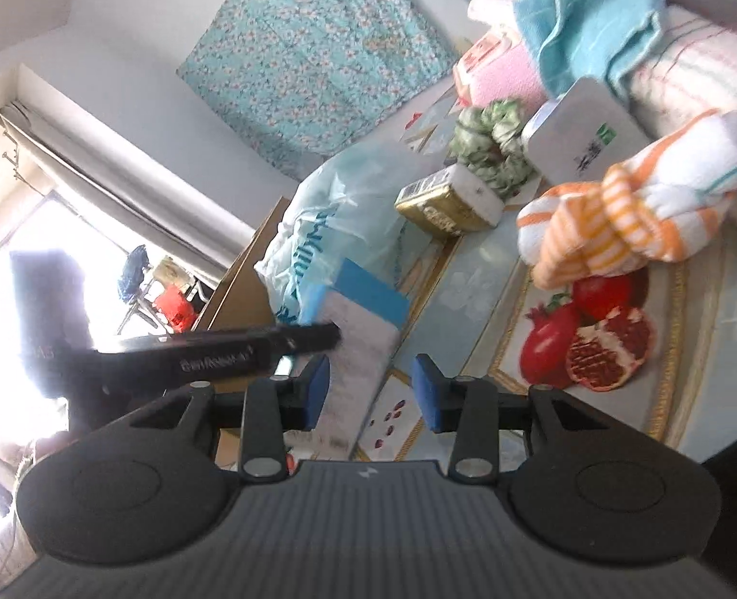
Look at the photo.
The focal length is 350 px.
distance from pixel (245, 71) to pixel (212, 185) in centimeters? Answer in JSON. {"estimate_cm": 71}
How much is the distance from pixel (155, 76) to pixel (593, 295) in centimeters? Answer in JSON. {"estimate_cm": 246}
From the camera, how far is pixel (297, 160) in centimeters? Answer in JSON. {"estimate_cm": 208}
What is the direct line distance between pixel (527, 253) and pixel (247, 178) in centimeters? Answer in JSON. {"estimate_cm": 201}
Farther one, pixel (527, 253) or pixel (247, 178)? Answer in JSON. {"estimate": "pixel (247, 178)"}
